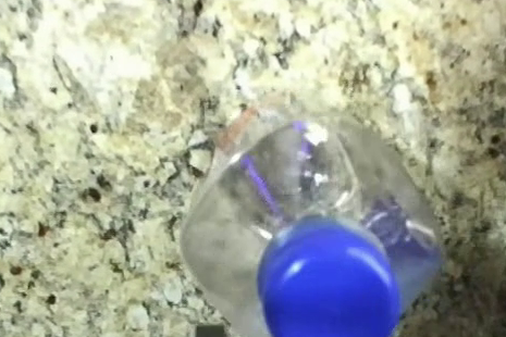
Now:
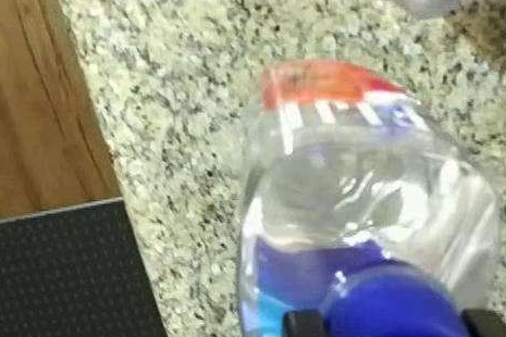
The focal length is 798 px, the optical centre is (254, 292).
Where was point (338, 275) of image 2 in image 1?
moved
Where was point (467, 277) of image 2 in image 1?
moved
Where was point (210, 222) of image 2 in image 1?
out of view
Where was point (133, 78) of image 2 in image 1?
out of view
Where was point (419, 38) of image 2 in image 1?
hidden
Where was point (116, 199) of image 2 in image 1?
out of view
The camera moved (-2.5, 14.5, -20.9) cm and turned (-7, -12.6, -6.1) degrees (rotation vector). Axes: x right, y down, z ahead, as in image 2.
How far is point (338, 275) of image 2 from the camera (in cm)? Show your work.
Match in image 1: it moved, so can't triangulate
Estimated depth ≈ 19.3 cm
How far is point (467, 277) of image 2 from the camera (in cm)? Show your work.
Match in image 1: it moved, so can't triangulate
Estimated depth ≈ 19.9 cm
